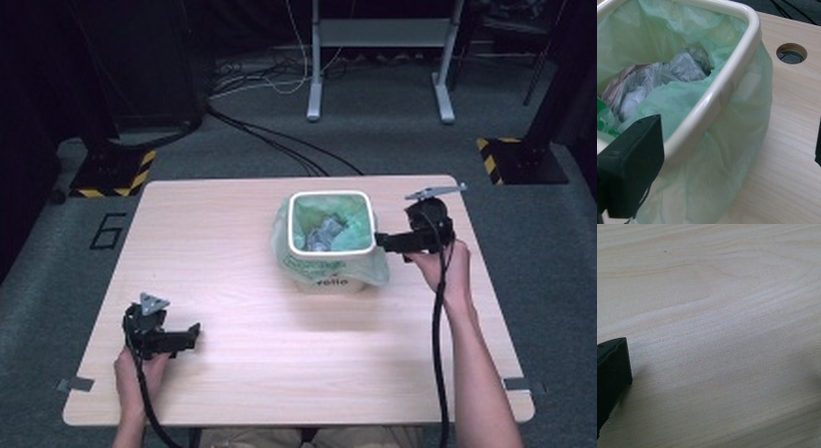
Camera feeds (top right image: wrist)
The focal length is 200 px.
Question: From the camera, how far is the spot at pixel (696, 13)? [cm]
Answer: It's about 23.7 cm away.

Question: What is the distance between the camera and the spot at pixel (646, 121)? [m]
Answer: 0.087 m from the camera.

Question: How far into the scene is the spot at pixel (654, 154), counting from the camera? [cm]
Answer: It's 8.4 cm away.

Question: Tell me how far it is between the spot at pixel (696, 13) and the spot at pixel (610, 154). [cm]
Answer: I'd say 21.5 cm.

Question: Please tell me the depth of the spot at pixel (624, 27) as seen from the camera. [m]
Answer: About 0.251 m from the camera.

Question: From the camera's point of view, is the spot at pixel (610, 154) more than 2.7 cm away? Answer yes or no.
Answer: Yes.

